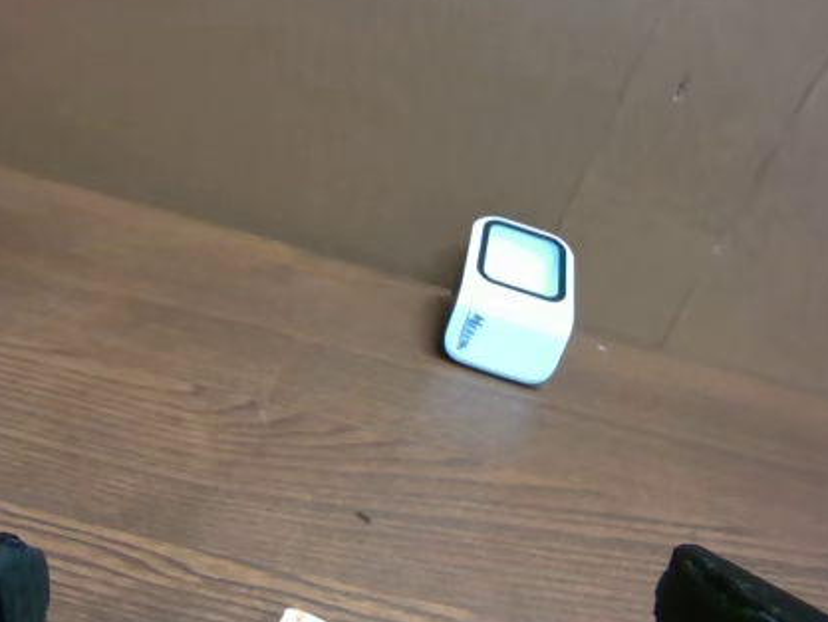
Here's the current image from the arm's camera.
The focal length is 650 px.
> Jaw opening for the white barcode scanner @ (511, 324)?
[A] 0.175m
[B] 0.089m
B
